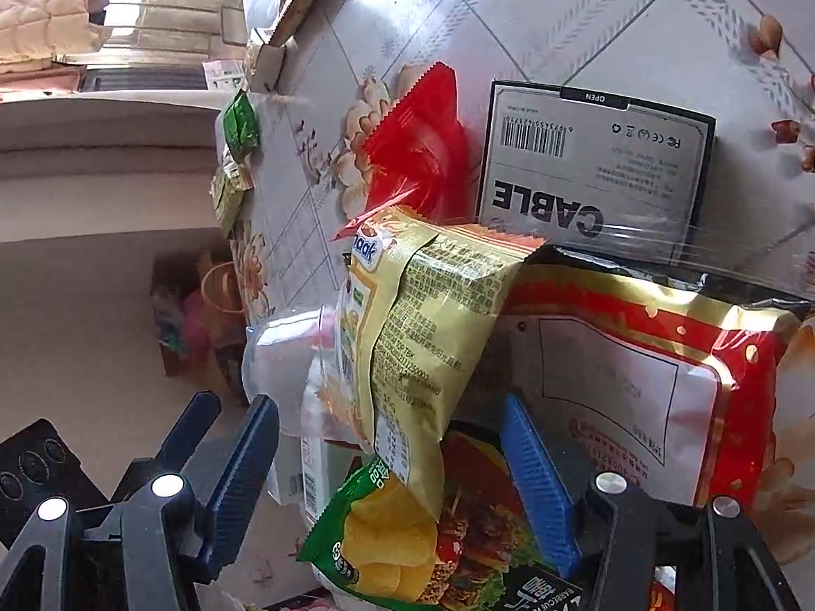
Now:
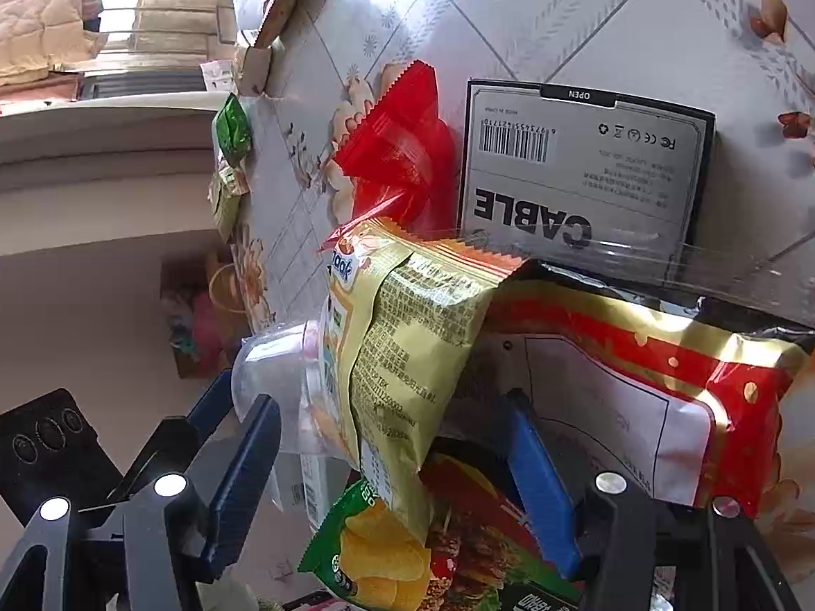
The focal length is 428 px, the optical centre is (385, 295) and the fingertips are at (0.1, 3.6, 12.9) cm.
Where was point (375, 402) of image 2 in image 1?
[400, 372]
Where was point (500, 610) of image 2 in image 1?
[504, 595]
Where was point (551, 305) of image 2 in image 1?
[565, 286]
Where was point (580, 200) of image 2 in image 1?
[594, 191]
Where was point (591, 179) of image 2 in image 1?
[604, 173]
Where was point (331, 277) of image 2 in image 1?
[352, 261]
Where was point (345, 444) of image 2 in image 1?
[358, 423]
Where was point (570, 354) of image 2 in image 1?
[582, 333]
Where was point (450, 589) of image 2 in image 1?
[455, 573]
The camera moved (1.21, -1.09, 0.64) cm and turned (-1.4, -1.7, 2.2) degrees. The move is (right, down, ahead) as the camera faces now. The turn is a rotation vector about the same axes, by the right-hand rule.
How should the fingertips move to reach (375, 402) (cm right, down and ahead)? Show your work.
Same point in image 1: (400, 372)
Lens distortion: small
Corrected for the turn = (400, 372) rotated by (1.4, 1.7, -2.2) degrees = (415, 360)
Disparity in y = 360 − 402 = -42 px
Pixels from centre = 360 − 295 = 65 px
Depth = (focal length × move down − pixels from centre × move ahead) / disparity = (428 × (-1.09) − 65 × 0.64) / (-42) = (-466.52 − 41.6) / (-42) = -508.12 / (-42) = 12.1 cm
Right of the camera = (x − centre x) × depth / focal length = (375 − 385) × 12.1 / 428 = -0.3 cm
Down from the camera = (y − centre y) × depth / focal length = (402 − 295) × 12.1 / 428 = 3.0 cm
From the fingertips = (right, down, depth) − fingertips = (-0.3, 3.0, 12.1) − (0.1, 3.6, 12.9) = (-0.4, -0.6, -0.8) cm
Between the fingers? yes
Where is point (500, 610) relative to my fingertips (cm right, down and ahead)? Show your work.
Same point in image 1: (504, 595)
Lens distortion: too large to triangulate
Estimated depth ≈ 14.4 cm
Right of the camera ≈ 5.0 cm
Down from the camera ≈ 13.7 cm
From the fingertips = (right, down, depth) − fingertips = (5.0, 13.7, 14.4) − (0.1, 3.6, 12.9) = (4.9, 10.1, 1.5) cm
Between the fingers? no
